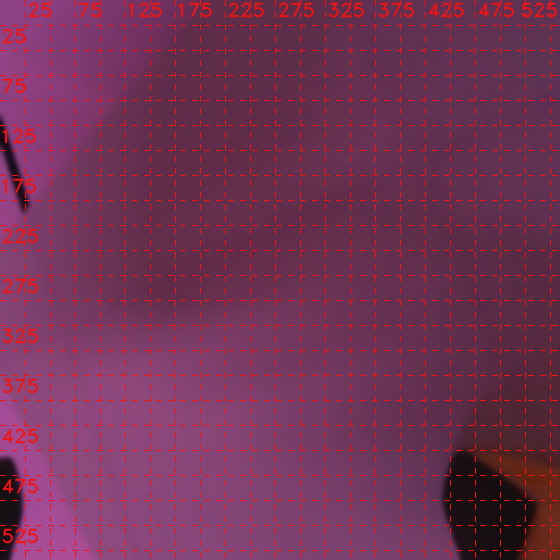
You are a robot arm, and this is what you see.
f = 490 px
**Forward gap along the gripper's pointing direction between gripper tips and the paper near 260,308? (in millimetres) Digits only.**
28

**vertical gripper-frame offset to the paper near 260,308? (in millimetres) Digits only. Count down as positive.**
-22

